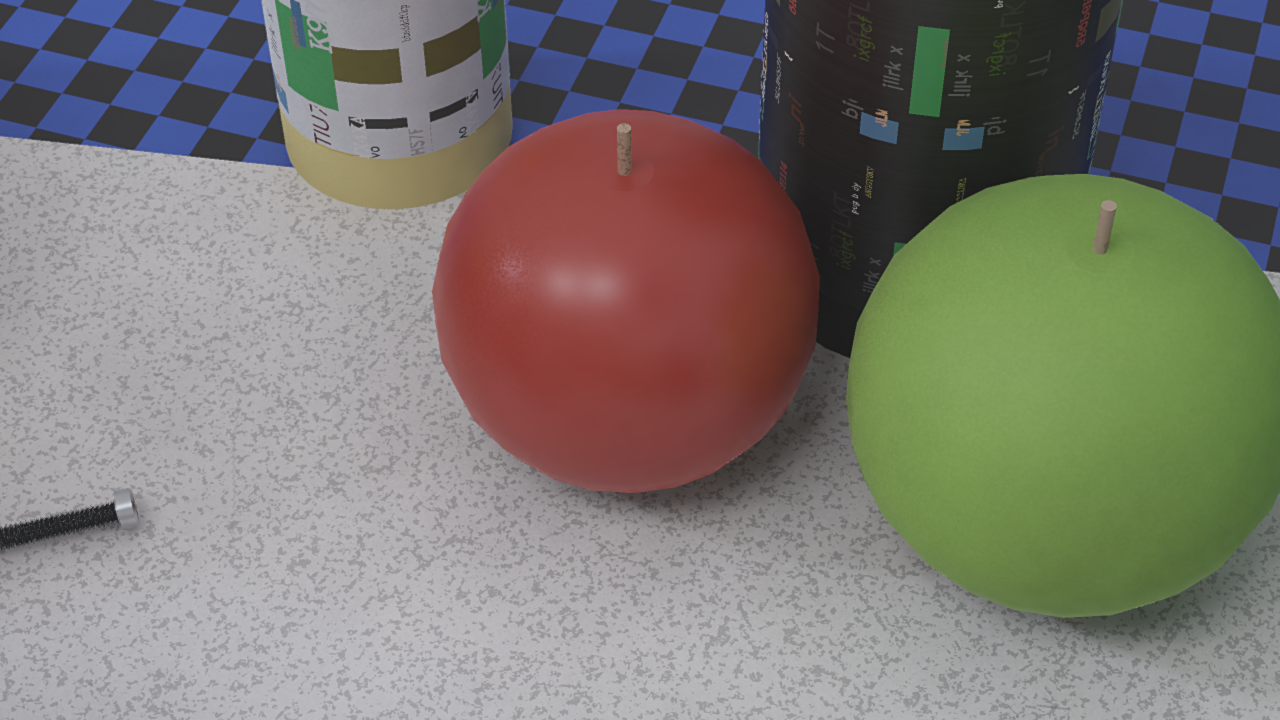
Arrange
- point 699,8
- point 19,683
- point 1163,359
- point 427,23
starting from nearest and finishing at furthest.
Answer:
1. point 1163,359
2. point 19,683
3. point 427,23
4. point 699,8

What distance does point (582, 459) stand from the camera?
1.340 feet

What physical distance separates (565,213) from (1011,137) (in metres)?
0.084

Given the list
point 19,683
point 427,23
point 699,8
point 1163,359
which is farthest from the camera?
point 699,8

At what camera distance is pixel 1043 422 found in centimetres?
37.1

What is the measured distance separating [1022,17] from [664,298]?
0.258ft

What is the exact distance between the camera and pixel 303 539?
17.08 inches

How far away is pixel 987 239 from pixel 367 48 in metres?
0.141

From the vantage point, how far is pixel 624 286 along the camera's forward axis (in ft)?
1.291

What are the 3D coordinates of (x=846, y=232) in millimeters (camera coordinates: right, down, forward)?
(40, -25, 439)

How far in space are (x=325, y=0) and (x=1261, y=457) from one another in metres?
0.201

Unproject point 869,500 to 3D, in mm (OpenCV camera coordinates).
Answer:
(44, 27, 439)

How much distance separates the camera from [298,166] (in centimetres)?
49.9

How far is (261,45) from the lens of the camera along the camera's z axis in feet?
1.744

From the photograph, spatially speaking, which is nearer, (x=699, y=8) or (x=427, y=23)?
(x=427, y=23)

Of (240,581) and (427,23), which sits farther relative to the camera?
(427,23)

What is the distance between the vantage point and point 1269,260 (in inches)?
19.02

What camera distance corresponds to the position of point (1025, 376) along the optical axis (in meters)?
0.372

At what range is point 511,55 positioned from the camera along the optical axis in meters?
0.529

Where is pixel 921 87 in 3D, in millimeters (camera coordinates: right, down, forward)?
(50, -48, 406)

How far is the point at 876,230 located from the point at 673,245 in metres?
0.055

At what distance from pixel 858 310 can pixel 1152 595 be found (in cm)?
9.0
